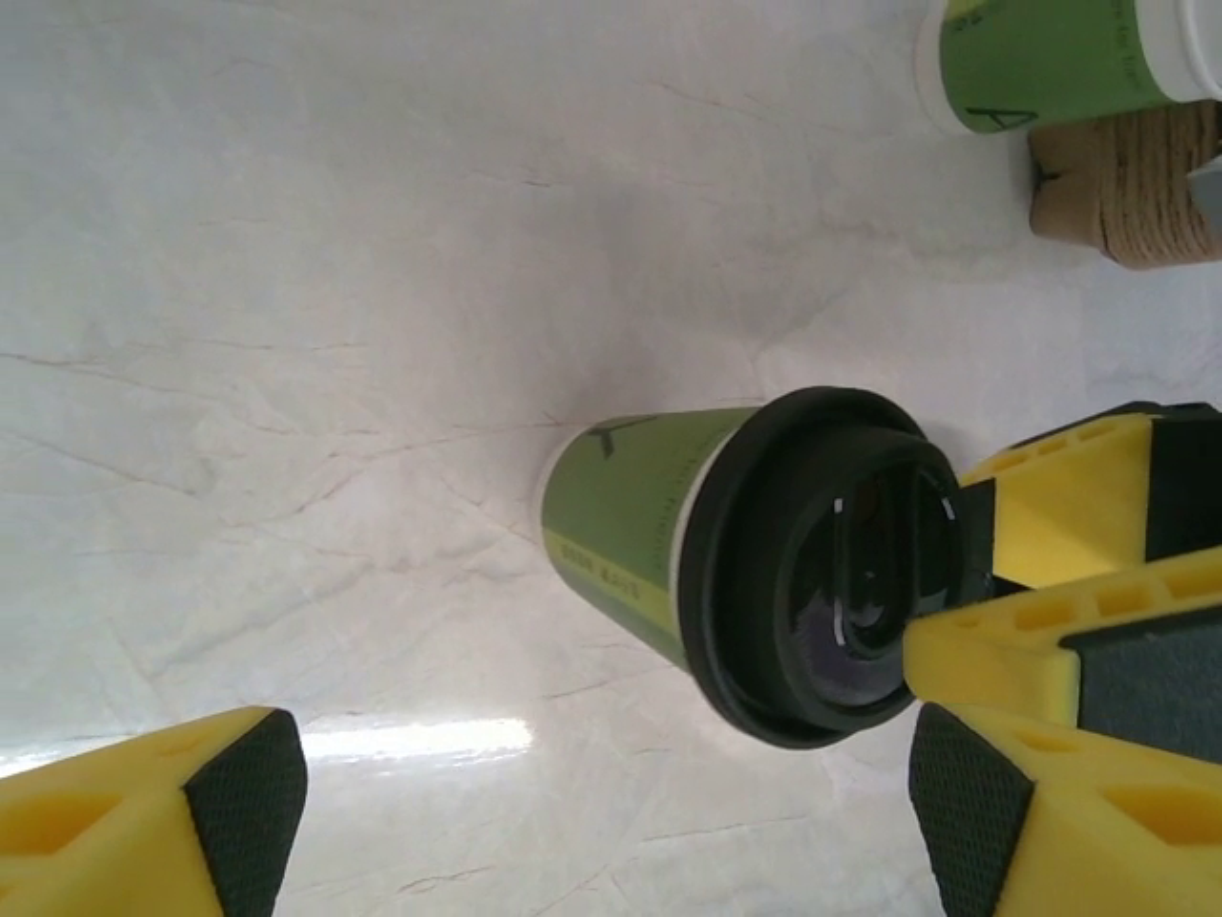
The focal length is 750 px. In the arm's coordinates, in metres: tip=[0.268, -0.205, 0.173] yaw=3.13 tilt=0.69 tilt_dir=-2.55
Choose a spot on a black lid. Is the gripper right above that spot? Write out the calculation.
Black lid: pixel (825, 564)
Going straight down, the gripper lands at: (306, 543)
Error right in the image ~ 0.074 m
Error up in the image ~ 0.008 m (measured parallel to the ground, though from here the point appears below the landing spot)
Image right, in the arm's axes = (cos(yaw), sin(yaw)) = (cos(3.13), sin(3.13)) = (-1.000, 0.012)
Image up, in the arm's axes = (-sin(yaw), cos(yaw)) = (-0.012, -1.000)
Move = error right * image right + error up * image up = 0.074 * (-1.000, 0.012) + 0.008 * (-0.012, -1.000) = (-0.074, -0.007) m
Target = tip + move = (0.268, -0.205) + (-0.074, -0.007) = (0.194, -0.212) m
Length of the move = sqrt((-0.074)**2 + (-0.007)**2) = 0.074 m
Lined up (within 0.02 m)? 0.074 >= 0.02, so no
